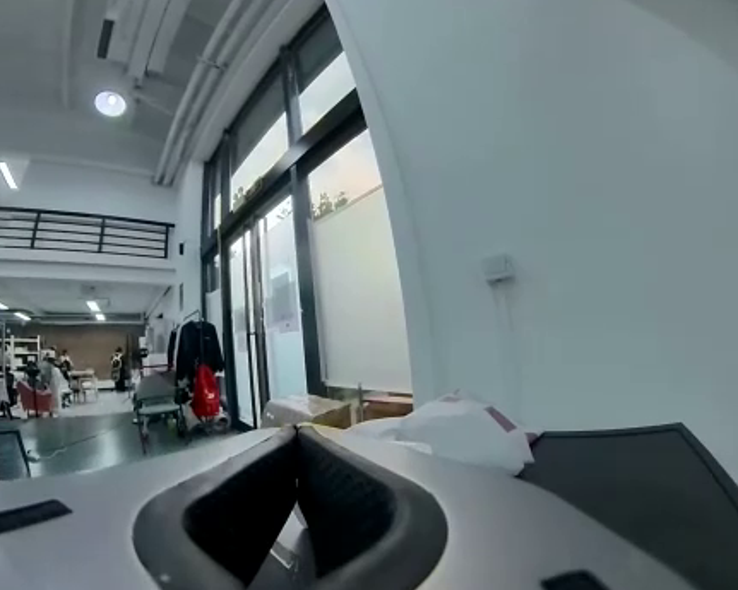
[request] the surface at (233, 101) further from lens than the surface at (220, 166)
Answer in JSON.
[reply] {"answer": false}
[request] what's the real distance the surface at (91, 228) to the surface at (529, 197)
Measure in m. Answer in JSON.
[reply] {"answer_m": 5.71}
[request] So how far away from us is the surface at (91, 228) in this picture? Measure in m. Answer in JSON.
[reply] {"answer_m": 2.82}
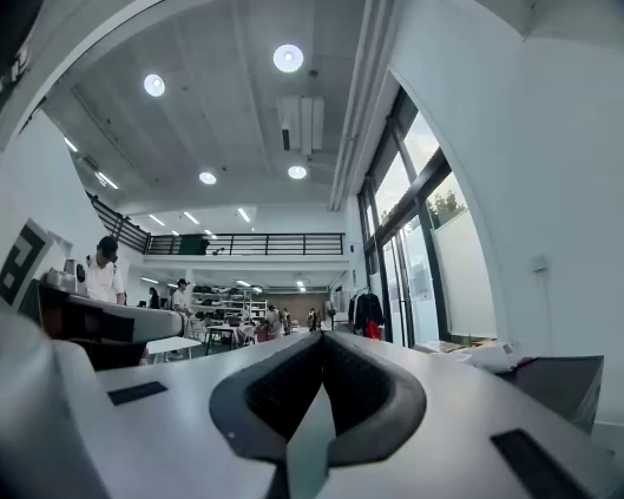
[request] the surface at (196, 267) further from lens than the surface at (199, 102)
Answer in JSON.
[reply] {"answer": true}
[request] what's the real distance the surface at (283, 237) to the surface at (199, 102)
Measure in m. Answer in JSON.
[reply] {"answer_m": 4.64}
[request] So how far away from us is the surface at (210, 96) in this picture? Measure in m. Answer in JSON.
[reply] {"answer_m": 3.29}
